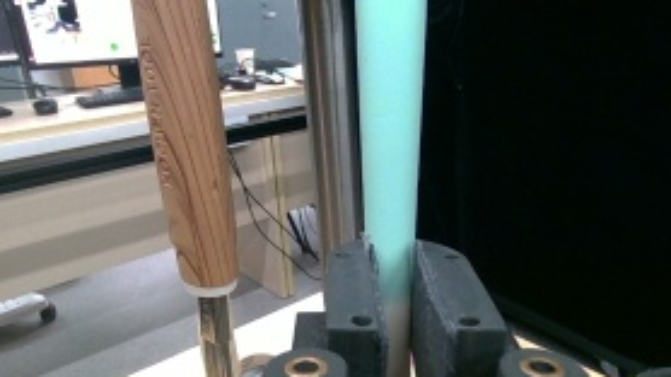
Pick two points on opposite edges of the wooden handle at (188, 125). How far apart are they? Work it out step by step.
Real size ≈ 1.8 cm
Edges: (150, 131), (221, 120)
Size in pixels = √((221 − 150)² + (131 − 120)²) = 72 px
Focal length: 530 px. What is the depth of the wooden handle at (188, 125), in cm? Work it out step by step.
Distance from the camera = focal length × real size ÷ size in pixels = 530 × 1.8 ÷ 72 = 13.2 cm
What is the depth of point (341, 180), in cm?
19.2
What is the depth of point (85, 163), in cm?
106.9
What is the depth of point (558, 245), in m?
1.27
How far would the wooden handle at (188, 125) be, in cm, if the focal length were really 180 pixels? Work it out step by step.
Distance from the camera = focal length × real size ÷ size in pixels = 180 × 1.8 ÷ 72 = 4.5 cm
